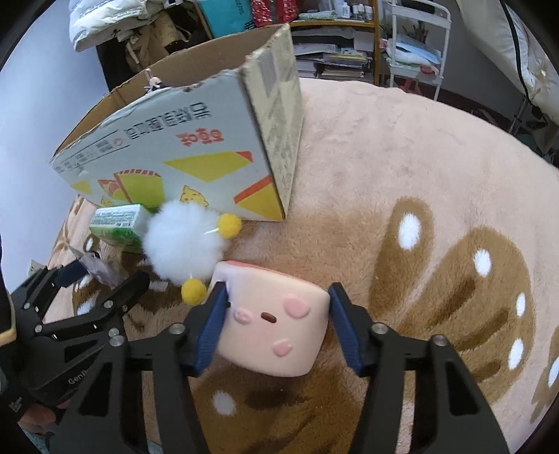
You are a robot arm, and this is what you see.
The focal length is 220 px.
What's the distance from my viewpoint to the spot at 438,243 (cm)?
About 13.1 cm.
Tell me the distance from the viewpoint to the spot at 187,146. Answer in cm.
About 9.8 cm.
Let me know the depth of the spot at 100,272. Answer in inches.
About 4.7 in.
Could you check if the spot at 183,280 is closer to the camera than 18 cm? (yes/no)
Yes.
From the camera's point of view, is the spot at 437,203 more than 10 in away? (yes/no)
No.
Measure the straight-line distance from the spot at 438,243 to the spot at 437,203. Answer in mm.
About 37 mm.
